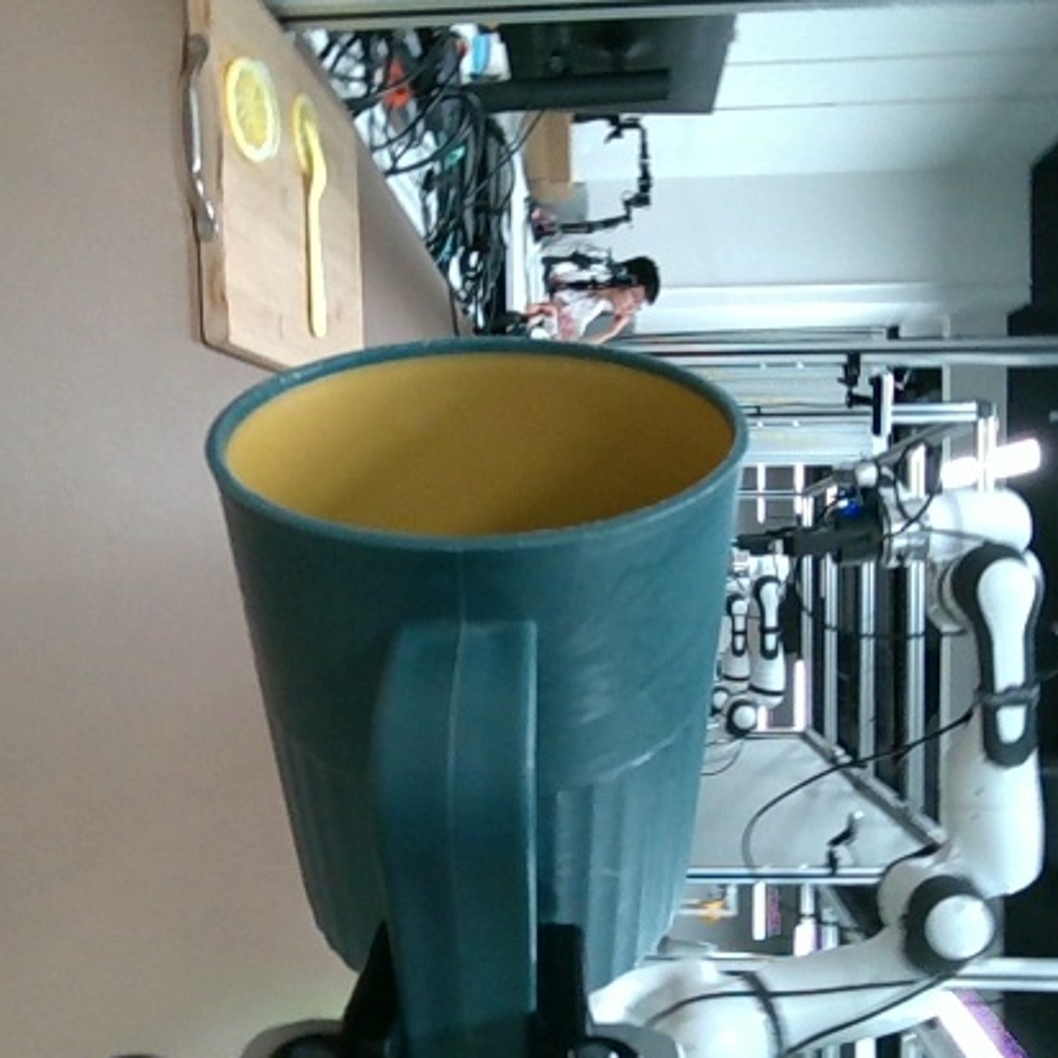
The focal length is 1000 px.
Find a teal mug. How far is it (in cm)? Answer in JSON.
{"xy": [494, 810], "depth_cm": 10.8}
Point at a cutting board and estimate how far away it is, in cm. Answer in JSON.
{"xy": [250, 204], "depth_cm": 64.1}
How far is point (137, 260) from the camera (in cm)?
52.7
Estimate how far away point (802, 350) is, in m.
1.85
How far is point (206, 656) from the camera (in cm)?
61.4
